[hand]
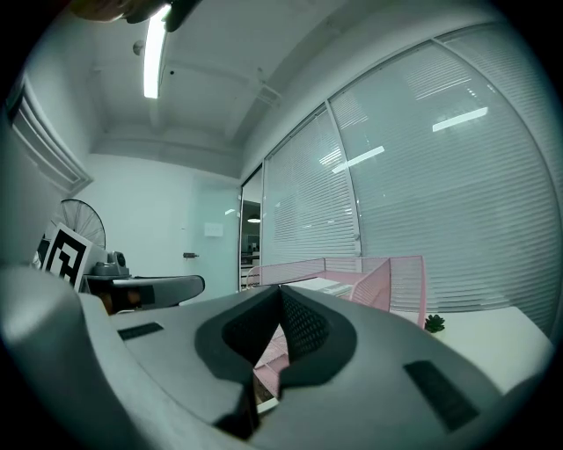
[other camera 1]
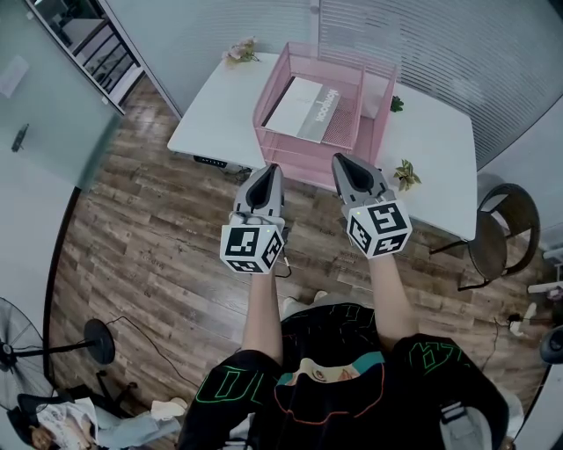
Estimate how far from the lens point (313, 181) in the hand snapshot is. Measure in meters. 0.99 meters
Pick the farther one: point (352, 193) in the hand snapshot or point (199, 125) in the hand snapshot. point (199, 125) in the hand snapshot
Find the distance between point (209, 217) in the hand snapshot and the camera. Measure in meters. 2.03 meters
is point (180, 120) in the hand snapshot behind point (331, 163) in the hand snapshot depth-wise yes
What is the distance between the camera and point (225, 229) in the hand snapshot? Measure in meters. 2.15 meters
